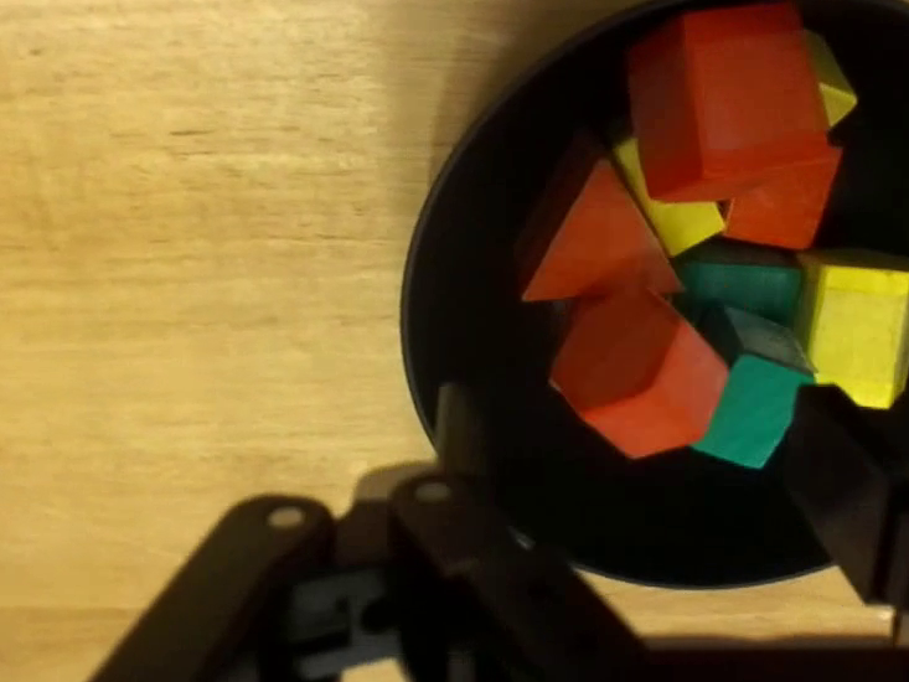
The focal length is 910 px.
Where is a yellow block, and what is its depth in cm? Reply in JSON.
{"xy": [863, 299], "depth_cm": 23.2}
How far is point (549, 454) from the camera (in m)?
0.293
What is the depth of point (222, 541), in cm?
11.0
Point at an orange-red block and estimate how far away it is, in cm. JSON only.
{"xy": [588, 249], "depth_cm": 23.4}
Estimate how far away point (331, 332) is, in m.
0.309
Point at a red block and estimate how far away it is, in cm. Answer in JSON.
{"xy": [726, 98], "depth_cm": 19.7}
